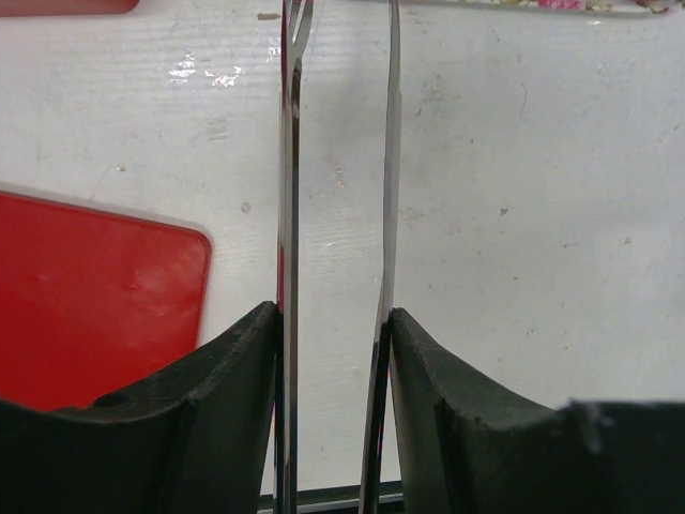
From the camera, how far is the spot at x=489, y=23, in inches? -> approximately 10.4 inches
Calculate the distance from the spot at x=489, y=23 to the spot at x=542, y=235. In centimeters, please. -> approximately 13.8 centimeters
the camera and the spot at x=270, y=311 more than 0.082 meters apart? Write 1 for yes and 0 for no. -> 1
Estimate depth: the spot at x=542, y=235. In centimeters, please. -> approximately 31.1 centimeters
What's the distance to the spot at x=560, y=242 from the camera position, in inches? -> approximately 12.3 inches
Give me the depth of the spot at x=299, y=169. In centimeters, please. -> approximately 28.8 centimeters
